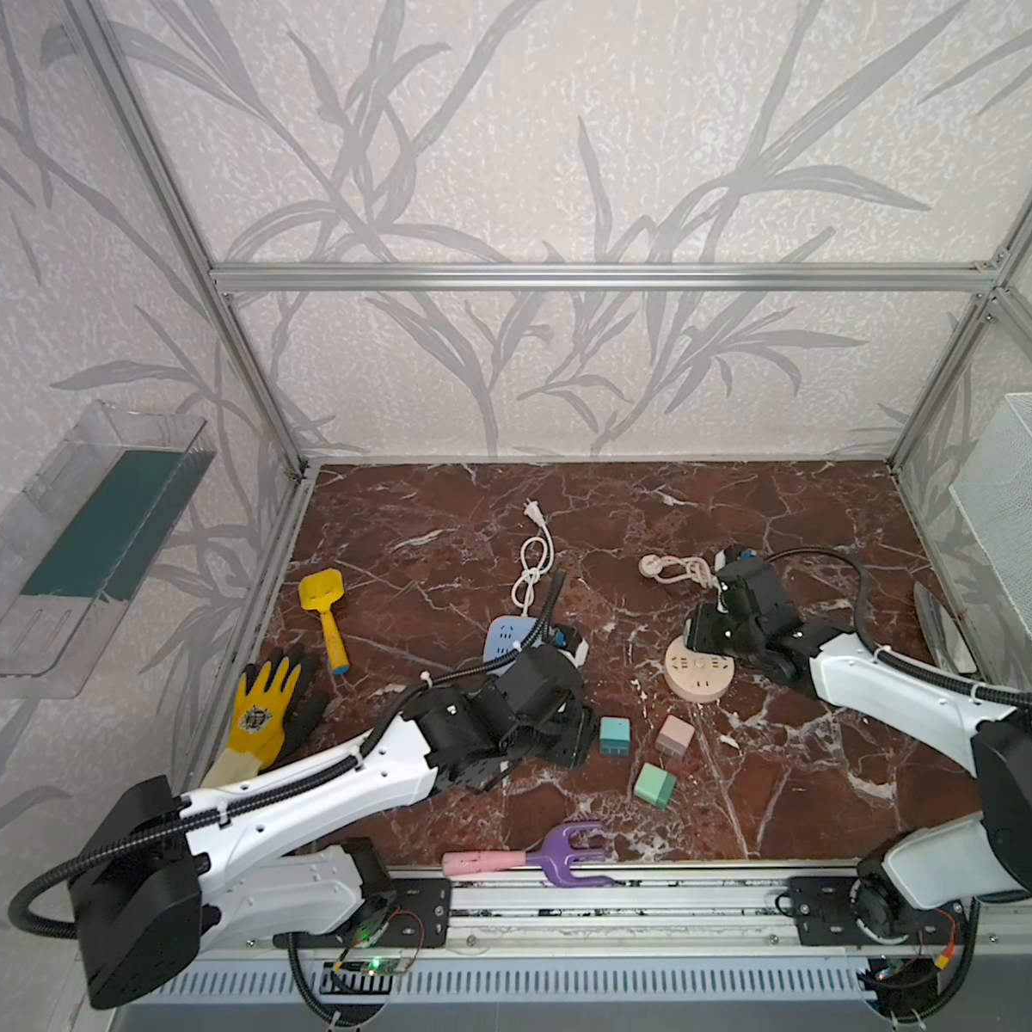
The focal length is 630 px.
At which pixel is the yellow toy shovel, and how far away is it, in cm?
(317, 592), 102.6 cm
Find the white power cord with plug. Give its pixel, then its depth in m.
(537, 554), 1.097 m
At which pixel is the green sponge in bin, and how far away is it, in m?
(112, 543), 0.641 m
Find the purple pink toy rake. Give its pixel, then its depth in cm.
(558, 854), 78.6 cm
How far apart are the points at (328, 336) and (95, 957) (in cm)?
88.4
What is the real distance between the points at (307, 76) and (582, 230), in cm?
39.4
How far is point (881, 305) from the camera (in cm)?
103.5
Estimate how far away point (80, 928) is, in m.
0.43
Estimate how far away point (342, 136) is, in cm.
83.6
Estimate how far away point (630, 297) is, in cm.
102.3
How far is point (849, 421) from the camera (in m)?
1.23
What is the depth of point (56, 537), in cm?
70.0
